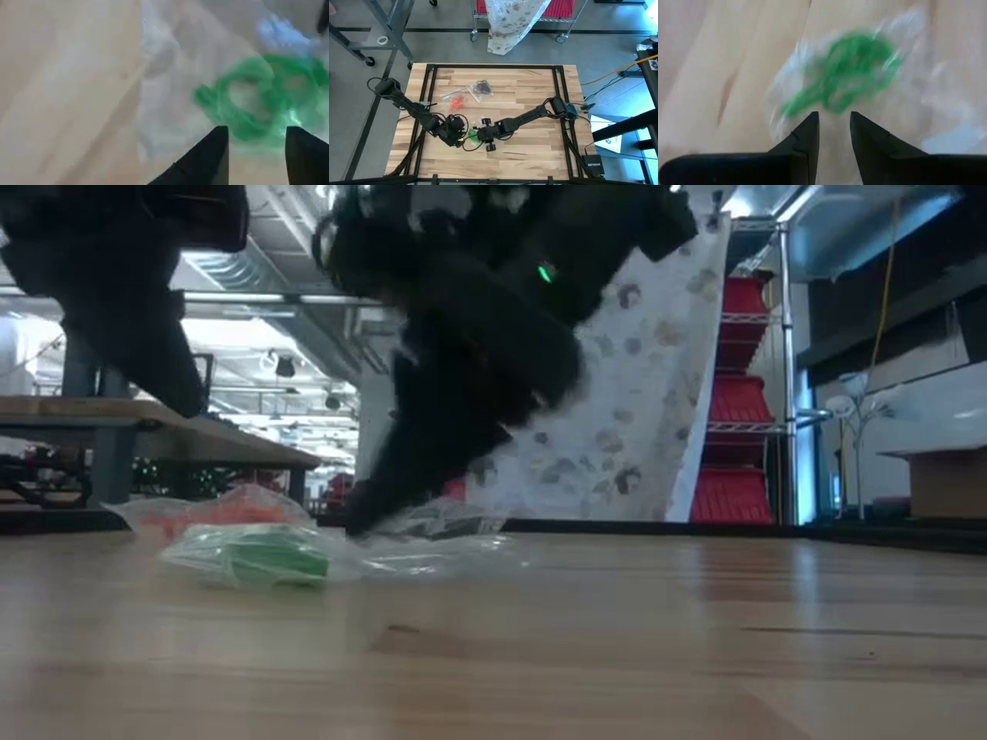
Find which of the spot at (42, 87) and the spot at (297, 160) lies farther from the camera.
spot at (42, 87)
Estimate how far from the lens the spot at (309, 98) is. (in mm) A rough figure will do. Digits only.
186
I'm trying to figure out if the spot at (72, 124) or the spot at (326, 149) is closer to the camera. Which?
spot at (326, 149)
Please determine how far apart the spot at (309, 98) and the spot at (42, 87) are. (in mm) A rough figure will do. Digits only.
159
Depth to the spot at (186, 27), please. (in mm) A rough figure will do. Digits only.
198
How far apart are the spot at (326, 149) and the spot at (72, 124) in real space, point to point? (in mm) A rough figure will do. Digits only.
144
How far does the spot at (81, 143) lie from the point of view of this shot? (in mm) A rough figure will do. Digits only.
186
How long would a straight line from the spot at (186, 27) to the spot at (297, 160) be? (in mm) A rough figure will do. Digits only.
133
